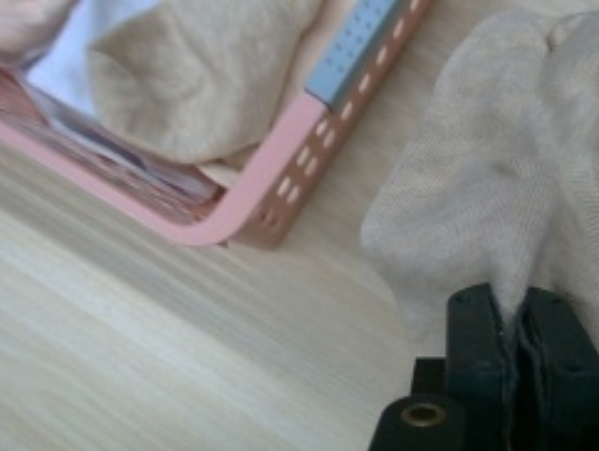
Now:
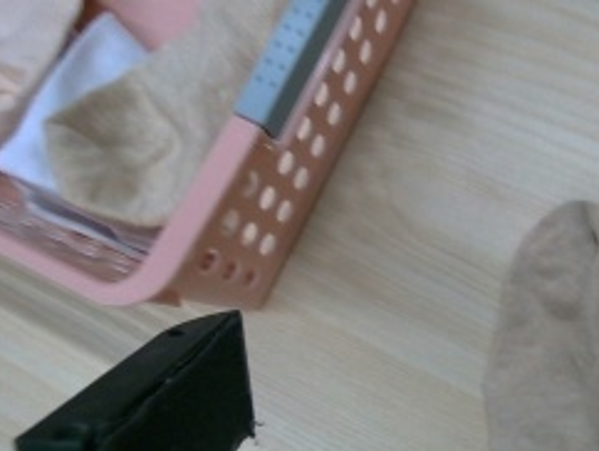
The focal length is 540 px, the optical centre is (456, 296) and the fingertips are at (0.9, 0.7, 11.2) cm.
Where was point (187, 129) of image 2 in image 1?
[224, 75]
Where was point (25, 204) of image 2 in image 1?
[49, 120]
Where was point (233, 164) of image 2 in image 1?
[301, 135]
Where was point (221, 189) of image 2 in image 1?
[288, 155]
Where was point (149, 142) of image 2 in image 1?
[179, 77]
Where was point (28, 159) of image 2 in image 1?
[63, 80]
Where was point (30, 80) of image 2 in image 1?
out of view
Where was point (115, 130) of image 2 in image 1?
[146, 60]
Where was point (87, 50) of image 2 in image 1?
out of view
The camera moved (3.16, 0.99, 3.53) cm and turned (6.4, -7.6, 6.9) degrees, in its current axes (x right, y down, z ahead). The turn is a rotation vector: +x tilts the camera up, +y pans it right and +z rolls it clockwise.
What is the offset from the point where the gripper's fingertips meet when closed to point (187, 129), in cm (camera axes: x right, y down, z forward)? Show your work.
In image 1: (224, 75)
Lens distortion: small
With the camera's turn undone = (224, 75) rotated by (-6.4, 7.6, -6.9) degrees = (292, 174)
Disparity in x = 292 - 187 = 105 px
Pixels from centre = 292 - 456 = -164 px
Depth = (focal length · move right - pixels from centre · move ahead) / disparity = (540 · 3.16 - (-164) · 3.53) / 105 = (1706.4 - (-578.92)) / 105 = 2285.32 / 105 = 21.8 cm
Right of the camera ≈ -11.0 cm
Down from the camera ≈ -6.8 cm
From the fingertips = (right, down, depth) - fingertips = (-11.0, -6.8, 21.8) - (0.9, 0.7, 11.2) = (-11.9, -7.5, 10.6) cm
Between the fingers? no
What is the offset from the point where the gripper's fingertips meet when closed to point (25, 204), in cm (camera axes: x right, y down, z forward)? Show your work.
In image 1: (49, 120)
Lens distortion: small
With the camera's turn undone = (49, 120) rotated by (-6.4, 7.6, -6.9) degrees = (147, 237)
Disparity in x = 147 - 25 = 122 px
Pixels from centre = 147 - 456 = -309 px
Depth = (focal length · move right - pixels from centre · move ahead) / disparity = (540 · 3.16 - (-309) · 3.53) / 122 = (1706.4 - (-1090.77)) / 122 = 2797.17 / 122 = 22.9 cm
Right of the camera ≈ -18.5 cm
Down from the camera ≈ -4.0 cm
From the fingertips = (right, down, depth) - fingertips = (-18.5, -4.0, 22.9) - (0.9, 0.7, 11.2) = (-19.4, -4.7, 11.7) cm
Between the fingers? no
